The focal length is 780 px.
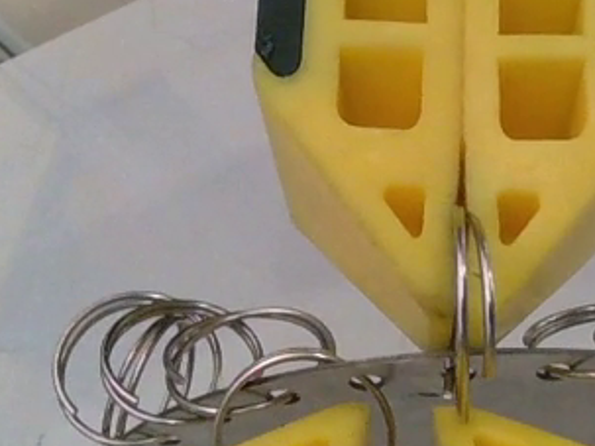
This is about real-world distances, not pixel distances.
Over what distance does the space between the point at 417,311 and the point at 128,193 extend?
0.45 m

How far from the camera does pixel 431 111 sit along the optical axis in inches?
3.60

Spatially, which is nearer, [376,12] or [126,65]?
[376,12]

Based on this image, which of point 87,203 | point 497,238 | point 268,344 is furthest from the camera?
point 87,203

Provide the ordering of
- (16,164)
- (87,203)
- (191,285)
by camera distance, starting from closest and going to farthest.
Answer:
(191,285)
(87,203)
(16,164)

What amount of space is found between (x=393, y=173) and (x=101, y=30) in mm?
655

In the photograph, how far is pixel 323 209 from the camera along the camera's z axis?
0.10 metres

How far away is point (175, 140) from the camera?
0.53 metres

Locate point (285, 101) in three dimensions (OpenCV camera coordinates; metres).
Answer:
(-0.001, -0.015, 0.094)

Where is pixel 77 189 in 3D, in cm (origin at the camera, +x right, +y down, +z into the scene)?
(-15.2, -2.5, 56.0)

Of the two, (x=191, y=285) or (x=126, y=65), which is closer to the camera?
(x=191, y=285)

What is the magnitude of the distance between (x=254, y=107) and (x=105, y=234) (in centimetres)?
12.4

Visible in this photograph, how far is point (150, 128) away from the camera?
556 mm

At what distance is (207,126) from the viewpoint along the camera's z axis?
20.40 inches

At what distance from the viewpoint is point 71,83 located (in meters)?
0.67

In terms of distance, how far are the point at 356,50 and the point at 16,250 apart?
1.647 feet

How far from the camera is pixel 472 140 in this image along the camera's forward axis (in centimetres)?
9.0

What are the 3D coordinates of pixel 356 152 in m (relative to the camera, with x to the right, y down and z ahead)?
(0.007, -0.009, 0.092)

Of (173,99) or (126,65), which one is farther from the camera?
(126,65)

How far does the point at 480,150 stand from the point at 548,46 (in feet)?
0.05

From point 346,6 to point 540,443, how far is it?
58 millimetres

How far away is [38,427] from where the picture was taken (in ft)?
1.43

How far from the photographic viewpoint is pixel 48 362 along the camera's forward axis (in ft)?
1.52
